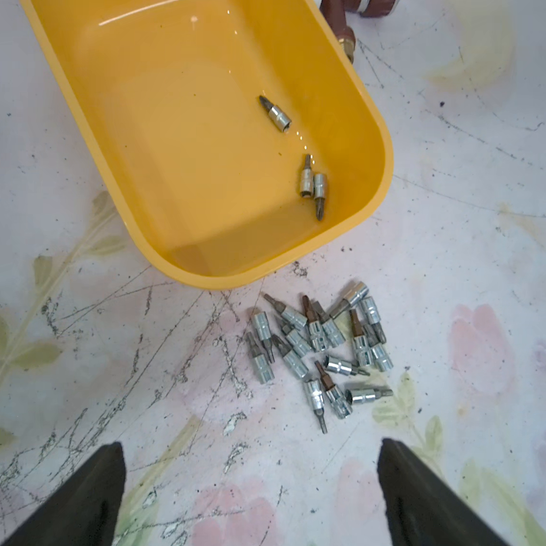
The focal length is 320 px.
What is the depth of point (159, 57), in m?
0.255
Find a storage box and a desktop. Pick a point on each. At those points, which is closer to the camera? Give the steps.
Storage box: at (386, 148), depth ≈ 19.3 cm
Desktop: at (518, 278), depth ≈ 26.7 cm
Comparison: 19.3 < 26.7
Closer: storage box
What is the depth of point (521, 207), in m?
0.282
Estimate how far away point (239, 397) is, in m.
0.218
